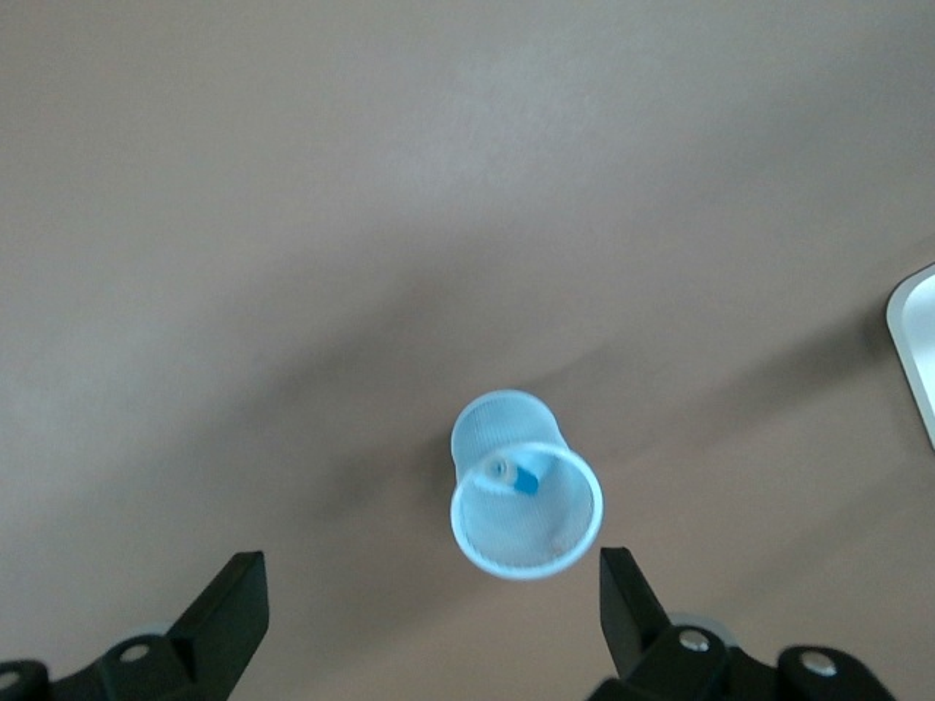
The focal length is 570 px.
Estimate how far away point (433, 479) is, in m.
0.430
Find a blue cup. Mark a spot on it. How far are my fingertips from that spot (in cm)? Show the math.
Where the fingertips would meet: at (433, 558), depth: about 16.4 cm
Blue cup: at (528, 504), depth: about 41.7 cm
Forward = object depth - fingertip depth = 41.7 - 16.4 = 25.3 cm
Right of the fingertips: about 5.3 cm
Down from the fingertips: about 5.2 cm
Straight-line distance = sqrt(forward^2 + right^2 + down^2) = sqrt(25.3^2 + 5.3^2 + 5.2^2) = 26.4 cm
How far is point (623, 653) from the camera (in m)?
0.125
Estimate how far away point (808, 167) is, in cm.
38.0
